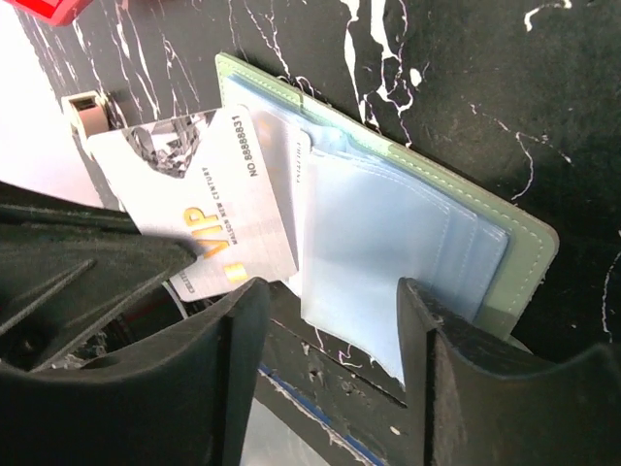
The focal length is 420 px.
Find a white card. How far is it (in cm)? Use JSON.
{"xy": [180, 164], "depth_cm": 14.7}
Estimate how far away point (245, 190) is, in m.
0.160
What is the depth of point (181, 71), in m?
0.229
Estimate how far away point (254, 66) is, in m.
0.175
